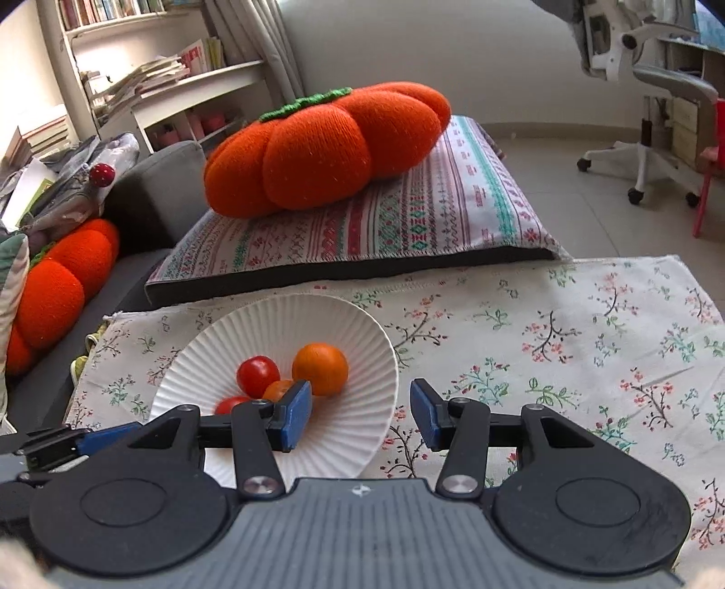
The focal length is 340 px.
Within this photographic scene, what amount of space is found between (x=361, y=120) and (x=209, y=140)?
1.606m

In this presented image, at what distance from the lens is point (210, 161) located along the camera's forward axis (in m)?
0.438

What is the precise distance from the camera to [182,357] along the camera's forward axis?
28.9 centimetres

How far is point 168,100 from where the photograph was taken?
94.2 cm

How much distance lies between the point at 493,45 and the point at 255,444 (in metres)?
1.987

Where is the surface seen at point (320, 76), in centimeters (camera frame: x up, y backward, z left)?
(131.4, -158.6, 22.4)

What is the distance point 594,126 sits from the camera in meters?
1.376

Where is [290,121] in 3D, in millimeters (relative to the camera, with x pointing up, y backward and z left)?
(212, -338, 79)

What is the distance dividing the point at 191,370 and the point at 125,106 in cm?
115.3

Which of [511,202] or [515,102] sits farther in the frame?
[515,102]

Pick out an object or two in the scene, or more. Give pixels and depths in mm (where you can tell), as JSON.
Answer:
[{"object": "orange pumpkin pillow", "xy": [326, 145], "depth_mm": 315}, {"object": "striped cushion", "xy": [385, 217], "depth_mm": 357}, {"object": "tomato", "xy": [257, 374], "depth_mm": 265}, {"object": "white ribbed plate", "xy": [272, 326], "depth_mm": 311}, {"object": "larger orange fruit", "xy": [321, 368], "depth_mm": 240}, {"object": "white office chair", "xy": [643, 90]}]

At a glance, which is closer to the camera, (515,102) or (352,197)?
(352,197)

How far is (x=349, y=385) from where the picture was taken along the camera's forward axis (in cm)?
25.0

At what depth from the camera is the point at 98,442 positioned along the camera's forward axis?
0.167 meters

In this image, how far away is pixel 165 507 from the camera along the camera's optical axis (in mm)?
44

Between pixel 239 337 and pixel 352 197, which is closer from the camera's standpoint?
pixel 239 337

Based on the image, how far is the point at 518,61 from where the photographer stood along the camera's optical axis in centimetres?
129.3

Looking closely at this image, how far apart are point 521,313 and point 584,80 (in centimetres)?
191.5
